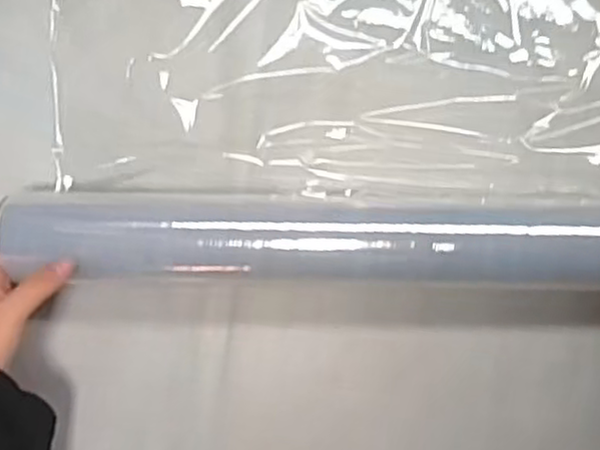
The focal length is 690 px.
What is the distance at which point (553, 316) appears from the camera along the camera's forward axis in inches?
20.16

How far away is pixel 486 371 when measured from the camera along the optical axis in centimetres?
51.7

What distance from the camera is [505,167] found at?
50.9 cm

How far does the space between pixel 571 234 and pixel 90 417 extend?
376 mm

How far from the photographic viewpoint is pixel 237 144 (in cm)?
53.0

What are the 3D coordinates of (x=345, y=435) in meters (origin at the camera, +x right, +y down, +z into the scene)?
(0.035, 0.162, 0.527)

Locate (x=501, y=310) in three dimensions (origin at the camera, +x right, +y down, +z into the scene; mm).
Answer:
(155, 66, 517)

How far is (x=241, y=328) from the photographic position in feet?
1.742

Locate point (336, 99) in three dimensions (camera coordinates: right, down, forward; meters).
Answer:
(0.028, -0.094, 0.525)

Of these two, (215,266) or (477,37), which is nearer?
(215,266)

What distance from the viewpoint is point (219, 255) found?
18.59 inches

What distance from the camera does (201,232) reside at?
0.475 m

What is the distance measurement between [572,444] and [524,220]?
185mm

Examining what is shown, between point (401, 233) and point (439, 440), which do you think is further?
point (439, 440)

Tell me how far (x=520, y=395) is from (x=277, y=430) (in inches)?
7.41

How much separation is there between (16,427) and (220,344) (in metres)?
0.147

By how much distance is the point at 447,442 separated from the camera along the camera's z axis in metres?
0.514

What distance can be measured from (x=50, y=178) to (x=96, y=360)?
140mm

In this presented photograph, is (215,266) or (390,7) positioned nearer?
(215,266)

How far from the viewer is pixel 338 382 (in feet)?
1.736

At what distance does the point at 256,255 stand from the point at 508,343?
207mm
